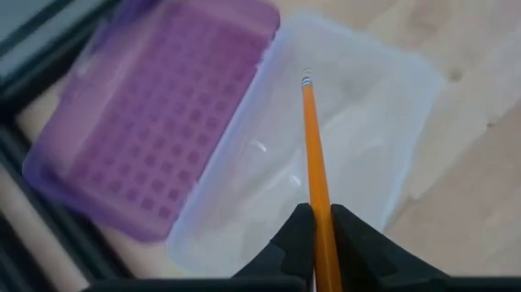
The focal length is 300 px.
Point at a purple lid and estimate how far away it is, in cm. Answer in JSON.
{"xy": [161, 74], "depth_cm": 26.5}
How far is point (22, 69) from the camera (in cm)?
25.4
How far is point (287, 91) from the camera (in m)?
0.259
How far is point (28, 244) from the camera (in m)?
0.236
